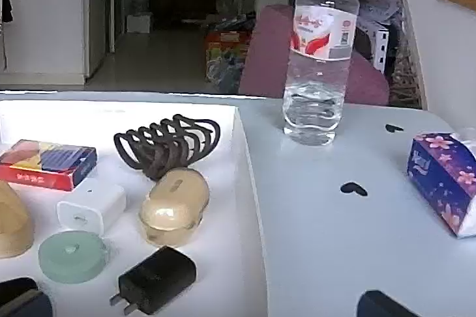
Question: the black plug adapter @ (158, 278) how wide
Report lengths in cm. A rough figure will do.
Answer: The black plug adapter @ (158, 278): about 3 cm.

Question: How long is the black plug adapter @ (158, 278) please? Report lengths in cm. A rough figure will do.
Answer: Looks like 5 cm.

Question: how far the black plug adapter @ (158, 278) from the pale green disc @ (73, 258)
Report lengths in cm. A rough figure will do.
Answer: roughly 7 cm

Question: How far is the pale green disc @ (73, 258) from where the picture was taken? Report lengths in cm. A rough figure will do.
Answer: Close to 33 cm.

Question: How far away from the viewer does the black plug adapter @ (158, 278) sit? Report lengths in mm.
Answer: 307 mm.

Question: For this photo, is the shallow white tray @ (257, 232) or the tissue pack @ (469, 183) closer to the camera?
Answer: Closer: the shallow white tray

